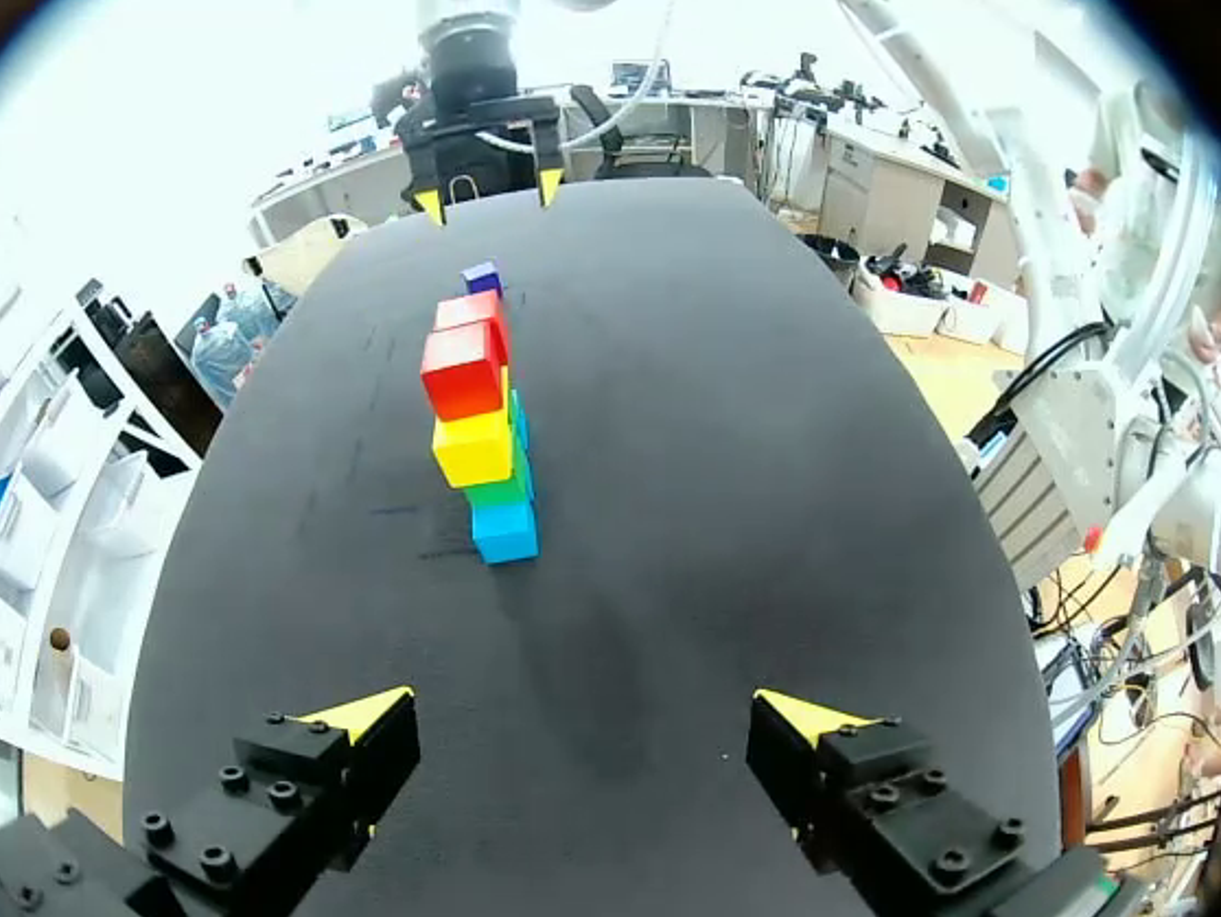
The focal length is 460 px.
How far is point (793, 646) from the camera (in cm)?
21.8
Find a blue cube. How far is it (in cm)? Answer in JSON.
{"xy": [504, 528], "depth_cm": 24.1}
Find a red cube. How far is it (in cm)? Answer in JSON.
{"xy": [460, 370], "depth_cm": 18.2}
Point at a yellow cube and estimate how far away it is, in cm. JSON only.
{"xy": [469, 447], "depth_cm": 19.7}
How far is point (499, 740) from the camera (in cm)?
21.1
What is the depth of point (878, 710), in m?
0.19
